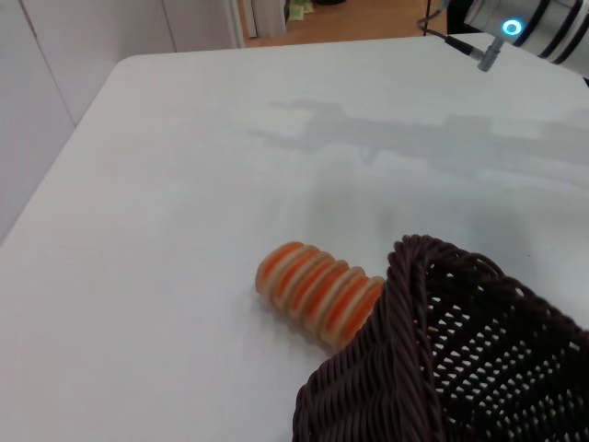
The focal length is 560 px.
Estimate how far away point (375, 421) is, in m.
0.282
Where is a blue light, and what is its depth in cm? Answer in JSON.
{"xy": [509, 28], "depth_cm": 48.1}
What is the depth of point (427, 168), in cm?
64.3
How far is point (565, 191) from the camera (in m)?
0.590
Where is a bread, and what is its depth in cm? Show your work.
Position in the image: (317, 293)
Opposite edges: (294, 322), (333, 258)
Span in the image = √((333 − 294)² + (322 − 258)²) = 75 px
Physical span ≈ 6.6 cm
Distance from the camera = focal length × physical span / span in the image = 560 × 6.6 / 75 = 49.3 cm
